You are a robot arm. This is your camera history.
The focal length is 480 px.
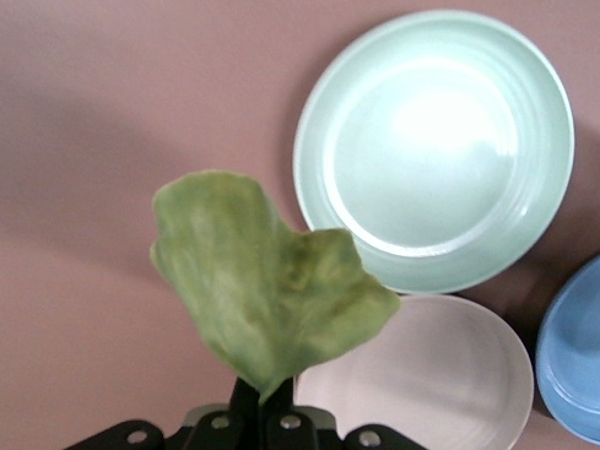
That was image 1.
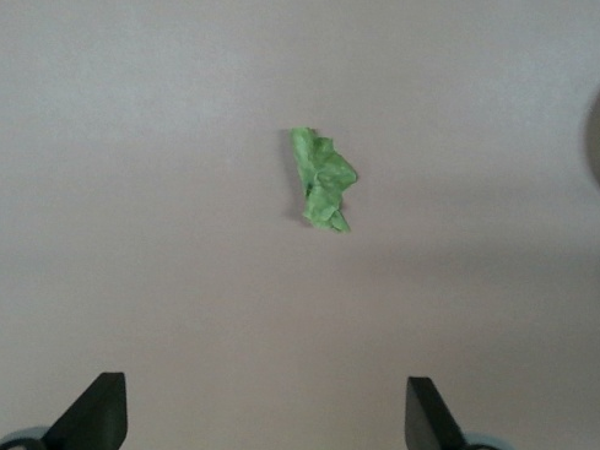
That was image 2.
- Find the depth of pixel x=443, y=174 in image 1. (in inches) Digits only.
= 13.7
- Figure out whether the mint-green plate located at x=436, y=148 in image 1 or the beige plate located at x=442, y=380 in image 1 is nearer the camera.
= mint-green plate
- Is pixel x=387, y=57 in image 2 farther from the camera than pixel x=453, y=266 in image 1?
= yes
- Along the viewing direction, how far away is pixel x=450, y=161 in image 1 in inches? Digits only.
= 13.6
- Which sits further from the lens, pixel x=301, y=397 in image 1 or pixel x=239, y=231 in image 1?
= pixel x=301, y=397 in image 1
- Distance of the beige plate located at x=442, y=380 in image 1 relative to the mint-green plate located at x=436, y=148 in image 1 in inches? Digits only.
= 7.8
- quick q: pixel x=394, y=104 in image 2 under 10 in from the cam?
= no
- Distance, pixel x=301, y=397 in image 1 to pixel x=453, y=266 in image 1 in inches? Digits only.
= 6.2
